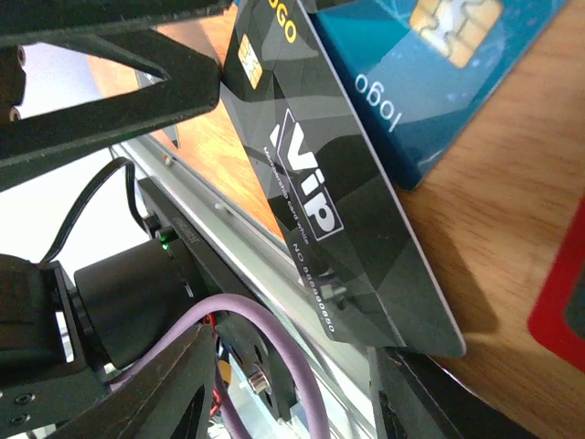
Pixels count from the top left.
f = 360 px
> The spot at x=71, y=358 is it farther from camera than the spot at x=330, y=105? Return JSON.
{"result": true}
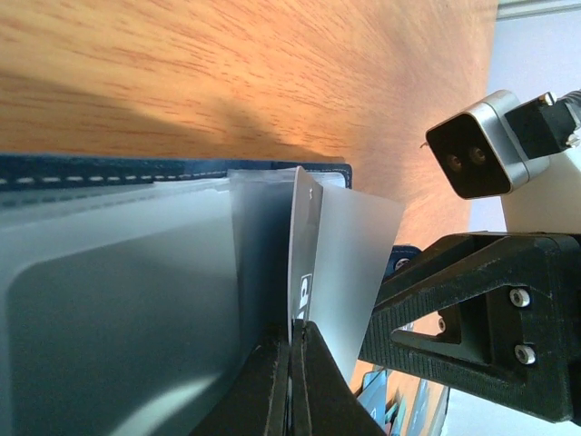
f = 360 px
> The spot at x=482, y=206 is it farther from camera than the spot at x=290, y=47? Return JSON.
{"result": true}
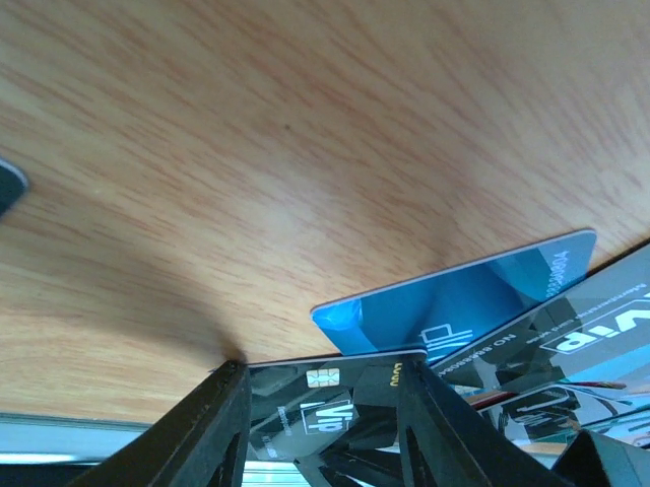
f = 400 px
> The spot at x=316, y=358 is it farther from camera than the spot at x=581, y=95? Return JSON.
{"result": true}
